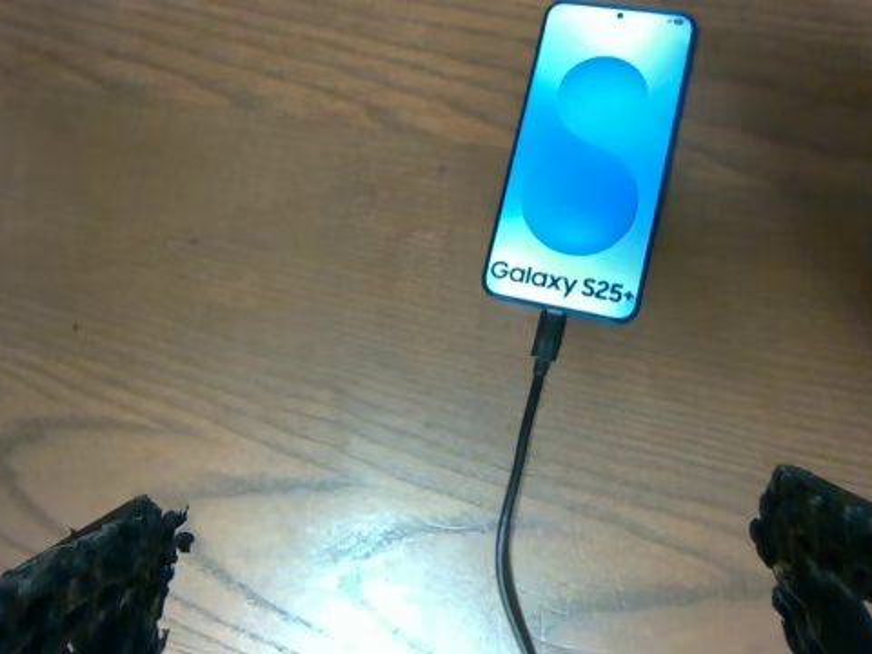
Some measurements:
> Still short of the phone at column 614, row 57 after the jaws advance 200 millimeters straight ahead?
yes
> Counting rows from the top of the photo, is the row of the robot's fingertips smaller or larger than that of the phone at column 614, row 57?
larger
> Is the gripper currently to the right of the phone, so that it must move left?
no
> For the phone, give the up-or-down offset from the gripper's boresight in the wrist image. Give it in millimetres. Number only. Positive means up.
+71
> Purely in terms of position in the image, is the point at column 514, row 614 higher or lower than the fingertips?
lower
